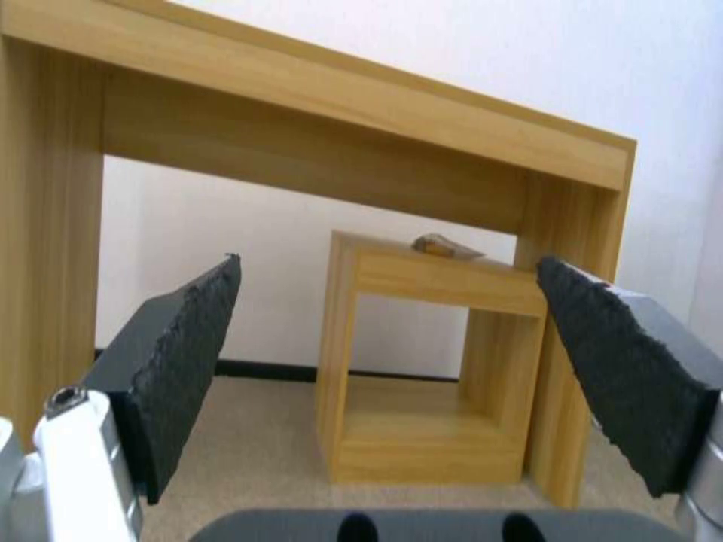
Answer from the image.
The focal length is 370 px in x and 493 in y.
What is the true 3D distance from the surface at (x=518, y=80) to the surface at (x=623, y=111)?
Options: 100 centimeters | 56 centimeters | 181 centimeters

56 centimeters

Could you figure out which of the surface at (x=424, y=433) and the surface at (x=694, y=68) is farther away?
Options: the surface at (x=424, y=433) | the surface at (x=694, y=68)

the surface at (x=694, y=68)

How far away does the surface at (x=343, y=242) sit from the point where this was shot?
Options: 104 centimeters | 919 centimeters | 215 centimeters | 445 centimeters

104 centimeters

